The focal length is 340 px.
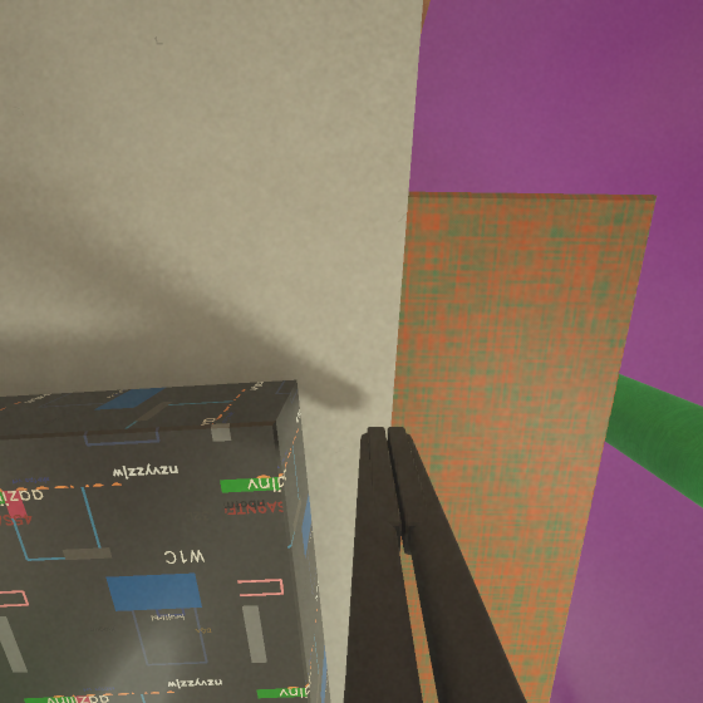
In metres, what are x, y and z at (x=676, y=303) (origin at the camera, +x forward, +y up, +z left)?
(0.905, 0.130, -0.875)

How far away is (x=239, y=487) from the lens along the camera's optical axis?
85 millimetres

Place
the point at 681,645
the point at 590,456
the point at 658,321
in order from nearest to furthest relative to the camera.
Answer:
the point at 590,456 < the point at 658,321 < the point at 681,645

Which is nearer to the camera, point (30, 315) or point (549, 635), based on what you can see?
point (30, 315)

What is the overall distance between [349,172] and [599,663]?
1.853 metres

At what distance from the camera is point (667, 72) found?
0.779 m

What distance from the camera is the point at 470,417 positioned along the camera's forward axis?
11.5 centimetres

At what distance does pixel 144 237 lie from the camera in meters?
0.102

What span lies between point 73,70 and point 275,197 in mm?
62

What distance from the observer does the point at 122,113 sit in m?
0.094

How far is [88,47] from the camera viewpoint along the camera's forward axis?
9.0 cm

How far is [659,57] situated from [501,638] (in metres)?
1.206

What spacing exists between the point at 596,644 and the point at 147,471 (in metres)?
1.759

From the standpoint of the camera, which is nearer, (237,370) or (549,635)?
(237,370)

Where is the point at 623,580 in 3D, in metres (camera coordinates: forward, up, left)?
(1.124, -0.767, -0.910)

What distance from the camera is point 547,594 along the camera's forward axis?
0.133 m

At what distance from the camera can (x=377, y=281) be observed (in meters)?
0.104
